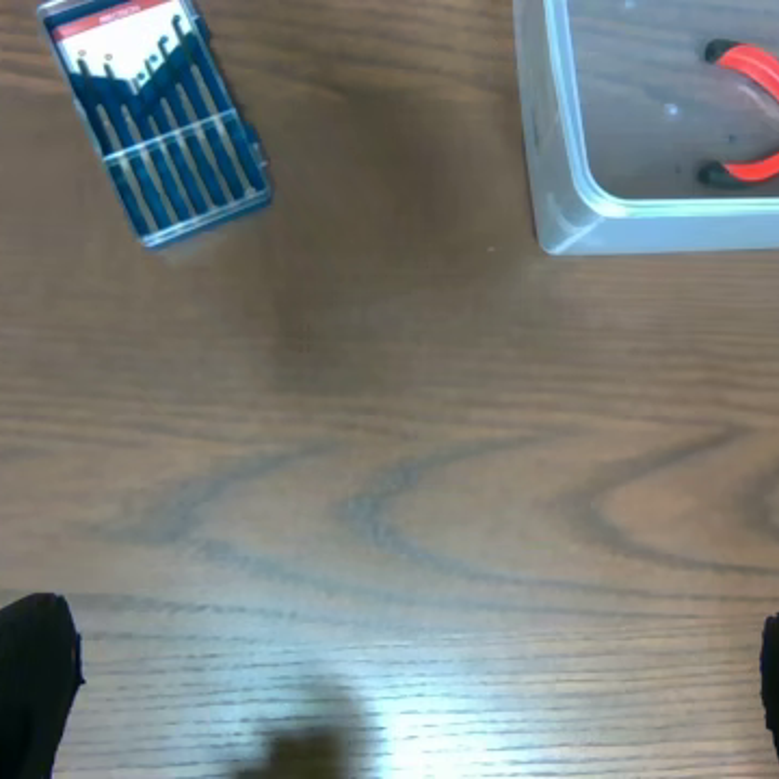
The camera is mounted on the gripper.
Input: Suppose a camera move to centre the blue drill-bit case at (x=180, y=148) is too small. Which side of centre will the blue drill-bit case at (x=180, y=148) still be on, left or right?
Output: Left.
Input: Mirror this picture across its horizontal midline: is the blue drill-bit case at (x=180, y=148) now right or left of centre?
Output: Left.
